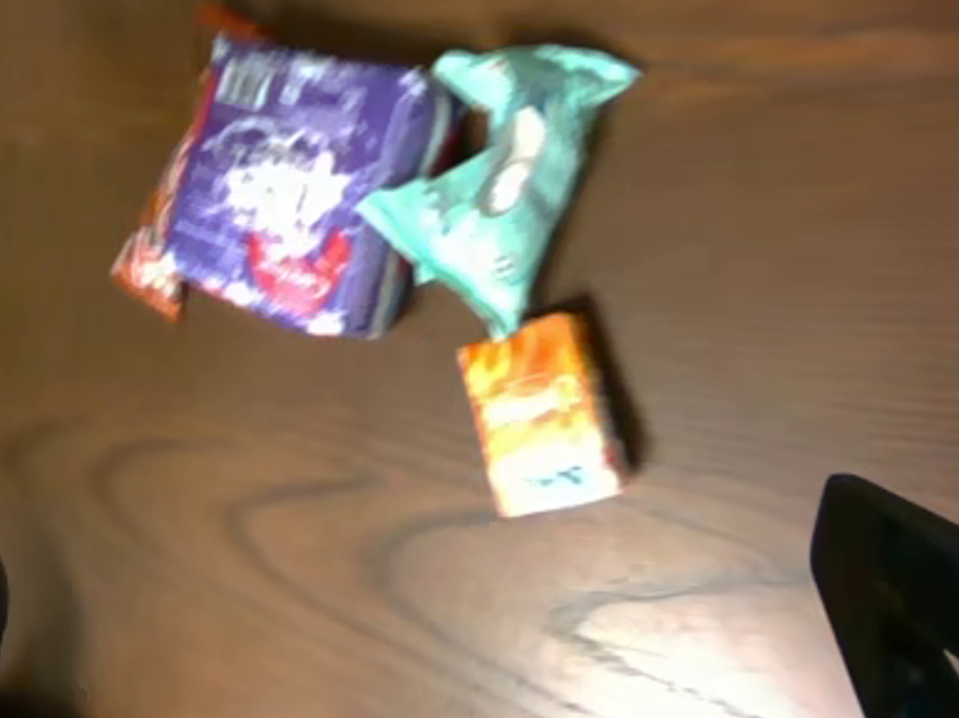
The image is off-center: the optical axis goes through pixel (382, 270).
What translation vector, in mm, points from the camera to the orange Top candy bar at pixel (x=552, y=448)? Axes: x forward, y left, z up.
323, -68, -71
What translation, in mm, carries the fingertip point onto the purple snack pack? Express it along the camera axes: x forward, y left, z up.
262, 25, 98
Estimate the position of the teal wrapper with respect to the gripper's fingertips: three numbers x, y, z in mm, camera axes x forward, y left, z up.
234, -36, 55
